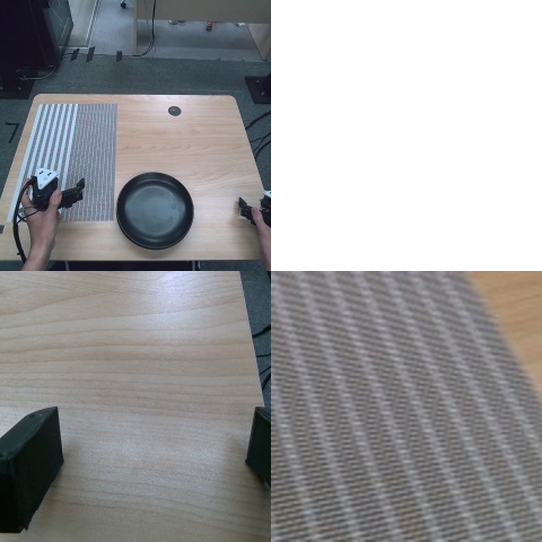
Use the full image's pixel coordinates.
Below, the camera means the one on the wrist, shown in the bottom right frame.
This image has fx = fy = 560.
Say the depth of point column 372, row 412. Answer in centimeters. 20.4 centimeters.
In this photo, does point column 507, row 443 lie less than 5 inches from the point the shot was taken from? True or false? False.
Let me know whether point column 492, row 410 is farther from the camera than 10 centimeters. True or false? True.
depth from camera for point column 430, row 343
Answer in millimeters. 230 millimeters.
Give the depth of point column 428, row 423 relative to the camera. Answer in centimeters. 20.9 centimeters.
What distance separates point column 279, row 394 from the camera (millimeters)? 195 millimeters.
